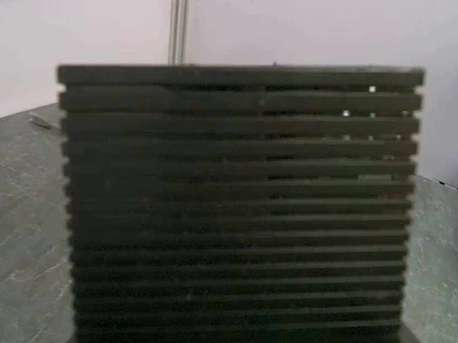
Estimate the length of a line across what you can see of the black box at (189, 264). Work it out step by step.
True size ~ 6.3 cm
Edges: (71, 264), (406, 264)
Apparent size = 406 - 71 = 335 px
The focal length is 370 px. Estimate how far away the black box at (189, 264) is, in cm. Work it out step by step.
Distance from the camera = focal length * true size / apparent size = 370 * 6.3 / 335 = 7.0 cm
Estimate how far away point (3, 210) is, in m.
0.42
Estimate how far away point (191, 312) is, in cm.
7.0
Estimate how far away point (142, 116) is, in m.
0.07
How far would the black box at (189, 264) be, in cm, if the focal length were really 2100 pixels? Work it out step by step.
Distance from the camera = focal length * true size / apparent size = 2100 * 6.3 / 335 = 39.5 cm
